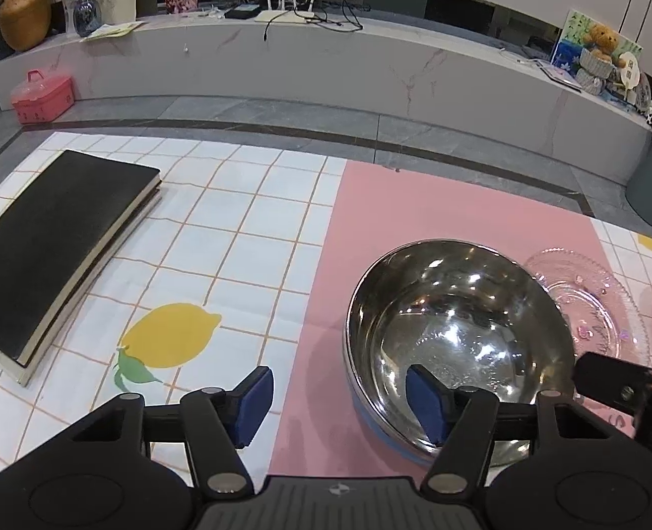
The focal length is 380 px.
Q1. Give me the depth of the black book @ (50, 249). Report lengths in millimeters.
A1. 249 mm or so.

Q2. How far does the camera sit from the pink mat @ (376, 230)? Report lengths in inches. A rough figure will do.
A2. Its depth is about 13 in.

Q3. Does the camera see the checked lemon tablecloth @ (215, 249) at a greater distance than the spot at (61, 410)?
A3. Yes

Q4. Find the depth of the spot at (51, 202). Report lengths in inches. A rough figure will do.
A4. Around 11 in.

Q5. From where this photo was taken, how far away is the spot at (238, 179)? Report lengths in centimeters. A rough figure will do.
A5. Roughly 35 cm from the viewpoint.

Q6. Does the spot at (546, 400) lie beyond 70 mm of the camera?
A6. Yes

